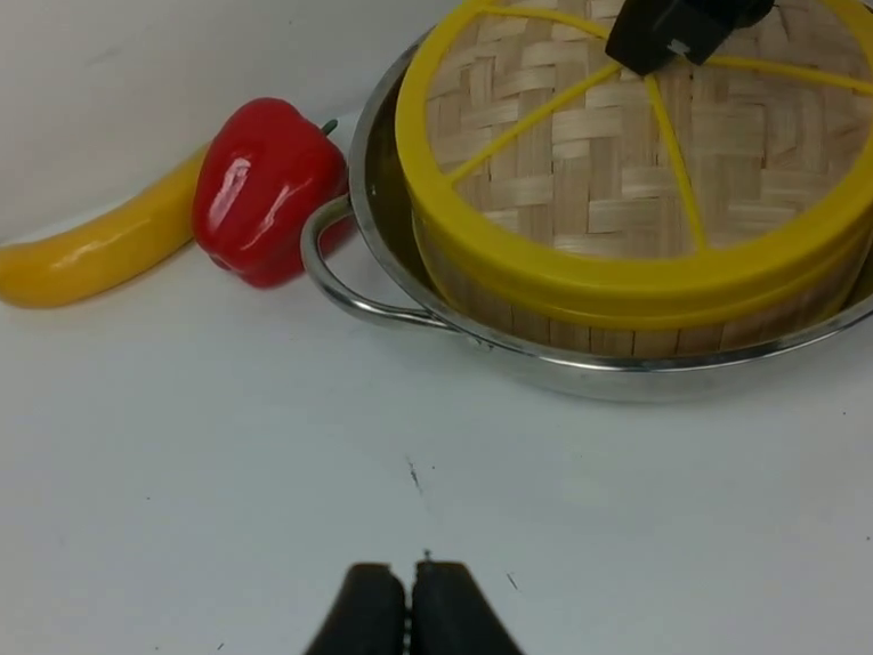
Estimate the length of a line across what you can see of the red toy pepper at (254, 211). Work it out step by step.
True size ~ 8.7 cm
Edges: (224, 269), (304, 117)
Size in pixels = sqrt((304 - 224)**2 + (269 - 117)**2) = 172 px
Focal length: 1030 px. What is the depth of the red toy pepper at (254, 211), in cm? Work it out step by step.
Distance = focal length * true size / size in pixels = 1030 * 8.7 / 172 = 52.1 cm
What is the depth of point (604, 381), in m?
0.428
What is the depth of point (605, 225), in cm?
41.9
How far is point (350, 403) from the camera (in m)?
0.505
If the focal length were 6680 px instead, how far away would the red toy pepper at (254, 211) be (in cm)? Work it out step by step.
Distance = focal length * true size / size in pixels = 6680 * 8.7 / 172 = 337.9 cm
